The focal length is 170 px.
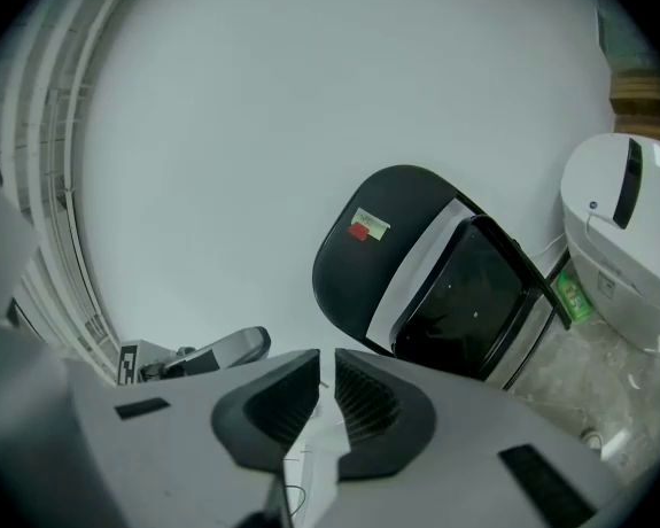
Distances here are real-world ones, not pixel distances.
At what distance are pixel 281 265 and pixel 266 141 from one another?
36.0cm

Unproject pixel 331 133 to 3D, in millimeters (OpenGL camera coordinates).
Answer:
(5, 331, -382)

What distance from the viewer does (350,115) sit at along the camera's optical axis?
0.357m

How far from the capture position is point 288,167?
1.400ft

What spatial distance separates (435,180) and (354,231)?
239mm

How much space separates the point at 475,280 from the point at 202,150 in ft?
2.886

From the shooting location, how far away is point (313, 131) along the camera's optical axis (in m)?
0.382

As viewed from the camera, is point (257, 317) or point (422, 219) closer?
point (422, 219)

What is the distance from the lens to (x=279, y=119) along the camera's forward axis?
0.371m

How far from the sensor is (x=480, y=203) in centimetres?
41.2

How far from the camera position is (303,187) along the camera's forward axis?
449 mm

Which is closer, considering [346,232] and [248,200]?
[346,232]

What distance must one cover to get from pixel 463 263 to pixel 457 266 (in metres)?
0.020

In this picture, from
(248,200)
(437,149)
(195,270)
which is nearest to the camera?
(437,149)

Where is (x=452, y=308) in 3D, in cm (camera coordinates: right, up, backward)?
(32.3, -11.5, -39.8)

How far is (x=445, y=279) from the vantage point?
15.14 inches

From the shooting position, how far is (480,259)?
38.1 cm

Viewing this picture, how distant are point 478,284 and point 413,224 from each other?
0.251 meters

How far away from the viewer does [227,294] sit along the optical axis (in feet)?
1.888

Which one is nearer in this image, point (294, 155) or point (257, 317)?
point (294, 155)

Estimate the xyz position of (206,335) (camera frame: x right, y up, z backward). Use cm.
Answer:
(-55.7, -32.4, -64.9)

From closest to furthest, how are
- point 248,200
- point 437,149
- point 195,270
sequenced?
point 437,149, point 248,200, point 195,270

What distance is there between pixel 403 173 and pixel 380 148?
95 millimetres
